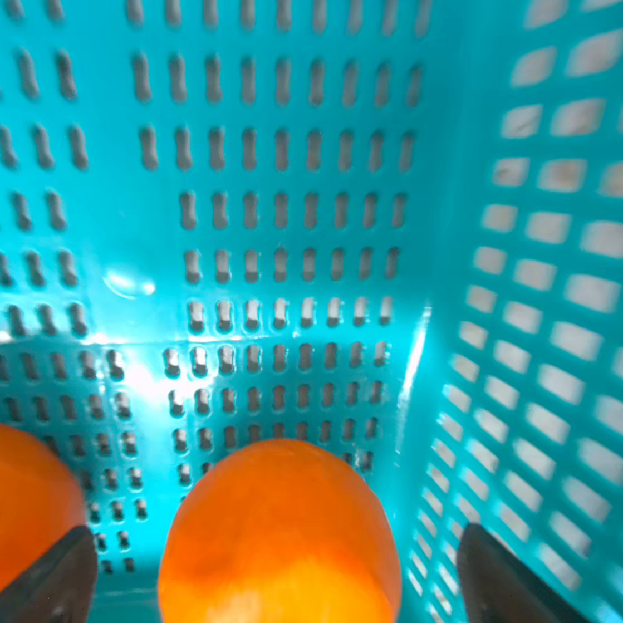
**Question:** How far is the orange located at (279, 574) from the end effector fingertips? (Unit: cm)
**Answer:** That's about 0.7 cm.

